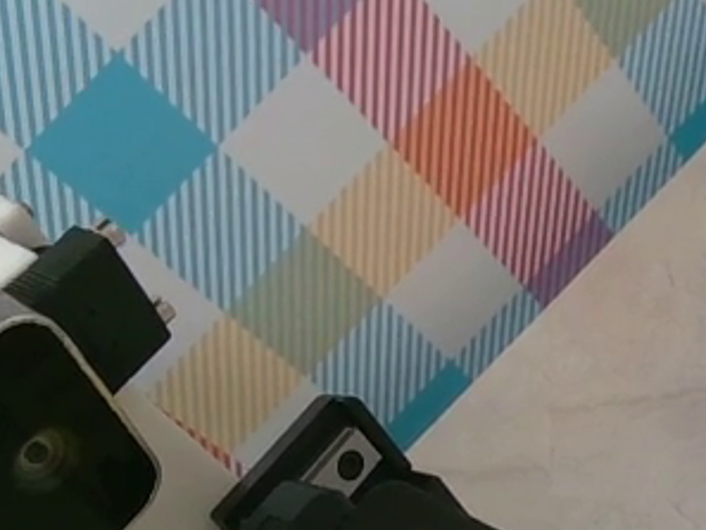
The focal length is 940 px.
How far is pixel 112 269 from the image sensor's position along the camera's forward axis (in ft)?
0.46

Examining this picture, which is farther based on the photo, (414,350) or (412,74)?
(414,350)

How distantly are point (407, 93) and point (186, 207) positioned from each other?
178mm

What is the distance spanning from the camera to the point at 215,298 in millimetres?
696

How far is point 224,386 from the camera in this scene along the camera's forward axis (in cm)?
72.0

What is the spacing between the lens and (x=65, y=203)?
2.122ft

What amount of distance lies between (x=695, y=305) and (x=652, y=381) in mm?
62

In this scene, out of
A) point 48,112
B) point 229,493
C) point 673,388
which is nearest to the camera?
point 229,493

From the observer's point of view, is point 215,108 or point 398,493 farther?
point 215,108

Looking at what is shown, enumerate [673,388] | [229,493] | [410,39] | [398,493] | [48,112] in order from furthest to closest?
1. [410,39]
2. [48,112]
3. [673,388]
4. [229,493]
5. [398,493]

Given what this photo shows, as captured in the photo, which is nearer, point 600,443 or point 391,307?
point 600,443

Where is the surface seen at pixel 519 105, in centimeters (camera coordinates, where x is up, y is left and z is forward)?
(12.2, -12.9, 71.9)

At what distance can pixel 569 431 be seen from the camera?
1.978 feet

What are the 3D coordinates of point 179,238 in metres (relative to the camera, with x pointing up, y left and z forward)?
(0.017, 0.120, 0.676)

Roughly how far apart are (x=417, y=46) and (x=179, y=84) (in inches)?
6.62

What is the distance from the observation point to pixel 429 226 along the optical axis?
0.73m

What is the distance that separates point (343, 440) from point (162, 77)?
50.3 centimetres

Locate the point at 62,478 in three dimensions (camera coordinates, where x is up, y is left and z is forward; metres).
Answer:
(-0.029, 0.039, 0.129)

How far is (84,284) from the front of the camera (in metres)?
0.14

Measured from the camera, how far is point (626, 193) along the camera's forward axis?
77.4cm

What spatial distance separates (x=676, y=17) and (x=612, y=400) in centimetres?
33.0

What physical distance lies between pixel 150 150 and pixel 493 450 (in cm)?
31.0

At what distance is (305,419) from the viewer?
0.593 ft
